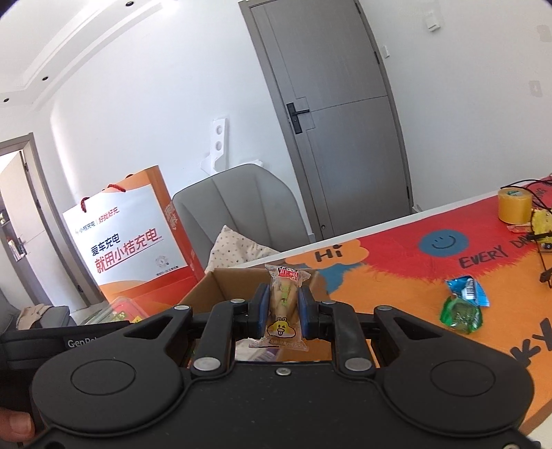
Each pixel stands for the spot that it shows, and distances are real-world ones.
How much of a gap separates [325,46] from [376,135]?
2.516 ft

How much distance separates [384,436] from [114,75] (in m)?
2.494

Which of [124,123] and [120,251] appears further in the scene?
[124,123]

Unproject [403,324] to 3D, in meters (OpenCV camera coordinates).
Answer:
(0.042, 0.034, 0.079)

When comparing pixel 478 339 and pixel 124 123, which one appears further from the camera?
pixel 124 123

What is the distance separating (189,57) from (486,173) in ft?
6.684

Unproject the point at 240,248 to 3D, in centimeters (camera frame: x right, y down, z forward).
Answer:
(-14.9, 7.2, 89.9)

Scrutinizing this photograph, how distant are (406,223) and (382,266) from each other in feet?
0.499

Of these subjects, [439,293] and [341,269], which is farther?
[341,269]

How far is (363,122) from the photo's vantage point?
171.8cm

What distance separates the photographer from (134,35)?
1427 mm

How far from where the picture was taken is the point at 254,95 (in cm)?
166.9

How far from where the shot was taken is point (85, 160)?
1828mm

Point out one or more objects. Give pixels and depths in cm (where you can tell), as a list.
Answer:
- yellow tape roll (514, 206)
- grey chair (238, 207): 95.6 cm
- clear yellow snack packet (283, 304)
- blue packet (467, 288): 24.4 cm
- box (221, 280): 33.2 cm
- green packet (461, 314): 21.5 cm

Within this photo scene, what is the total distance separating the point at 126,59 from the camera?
150.7 cm

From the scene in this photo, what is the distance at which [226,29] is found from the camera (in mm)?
1461

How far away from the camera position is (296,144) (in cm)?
179.9

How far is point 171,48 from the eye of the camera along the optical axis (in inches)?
59.24
